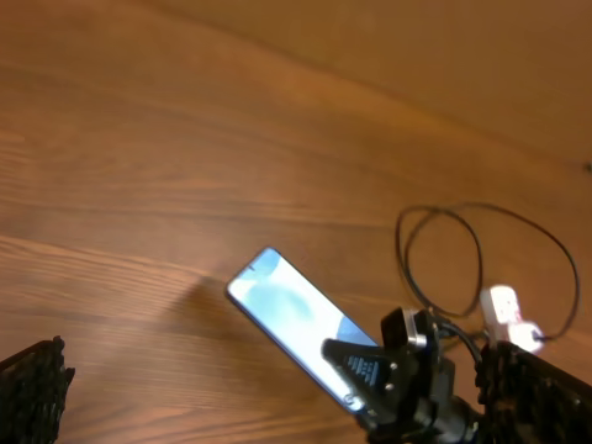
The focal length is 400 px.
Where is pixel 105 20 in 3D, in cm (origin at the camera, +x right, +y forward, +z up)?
(-26.4, 53.1, 28.0)

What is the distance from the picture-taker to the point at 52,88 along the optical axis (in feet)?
1.557

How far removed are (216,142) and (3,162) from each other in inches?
10.29

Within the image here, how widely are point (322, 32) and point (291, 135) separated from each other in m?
0.166

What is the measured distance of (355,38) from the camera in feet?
2.081

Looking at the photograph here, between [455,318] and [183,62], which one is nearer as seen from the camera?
[183,62]

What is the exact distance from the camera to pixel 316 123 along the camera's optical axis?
0.651 metres

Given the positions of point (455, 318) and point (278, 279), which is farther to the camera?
point (455, 318)

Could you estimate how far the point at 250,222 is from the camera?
1.810ft

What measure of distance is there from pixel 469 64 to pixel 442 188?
0.684 feet

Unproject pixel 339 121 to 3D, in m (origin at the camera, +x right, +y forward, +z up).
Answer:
(0.071, 0.676, 0.167)

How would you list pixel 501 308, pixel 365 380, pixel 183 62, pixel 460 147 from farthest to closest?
pixel 460 147
pixel 501 308
pixel 183 62
pixel 365 380

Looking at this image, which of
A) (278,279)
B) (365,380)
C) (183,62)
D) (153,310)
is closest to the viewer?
(365,380)

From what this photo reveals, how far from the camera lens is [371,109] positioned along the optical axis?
2.351 feet

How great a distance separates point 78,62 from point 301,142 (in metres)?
0.330

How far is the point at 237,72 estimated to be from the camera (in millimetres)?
609

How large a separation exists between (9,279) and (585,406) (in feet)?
1.599

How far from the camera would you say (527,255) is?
2.631 ft

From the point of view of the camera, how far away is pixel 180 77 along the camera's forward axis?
56.2cm

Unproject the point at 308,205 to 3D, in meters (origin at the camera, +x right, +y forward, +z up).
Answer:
(0.018, 0.603, 0.025)

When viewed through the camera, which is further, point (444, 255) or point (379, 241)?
point (444, 255)

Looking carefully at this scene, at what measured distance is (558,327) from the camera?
789 mm

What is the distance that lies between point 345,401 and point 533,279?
0.597 m
